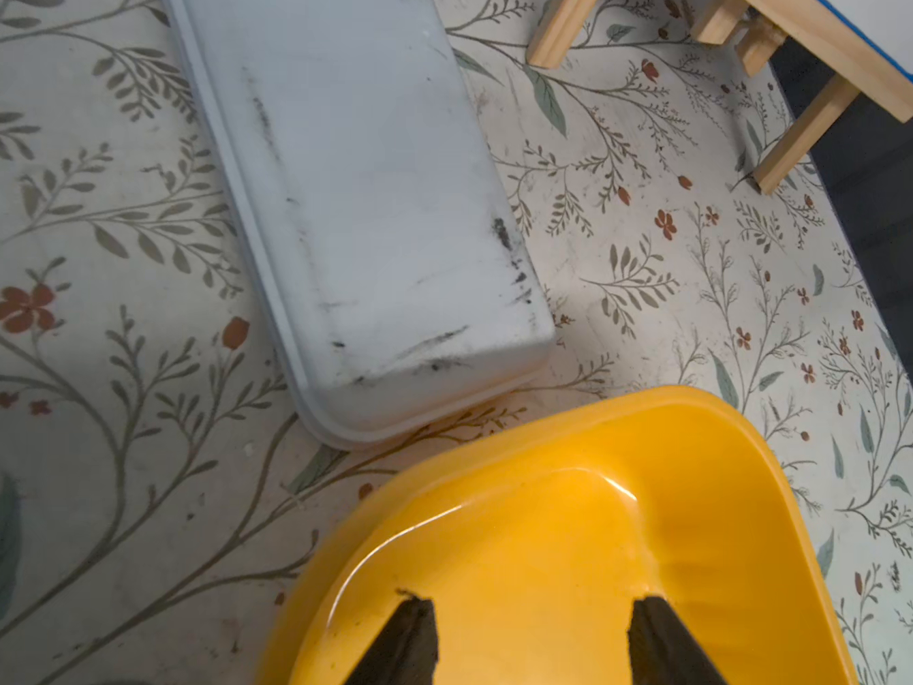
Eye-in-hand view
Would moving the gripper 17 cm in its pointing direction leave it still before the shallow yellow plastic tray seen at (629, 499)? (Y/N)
N.
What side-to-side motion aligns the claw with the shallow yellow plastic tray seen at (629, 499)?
Right 4.4 cm.
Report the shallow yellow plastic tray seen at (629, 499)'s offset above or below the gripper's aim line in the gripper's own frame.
Down 4.9 cm.
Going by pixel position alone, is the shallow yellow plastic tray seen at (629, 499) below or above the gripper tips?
Above.
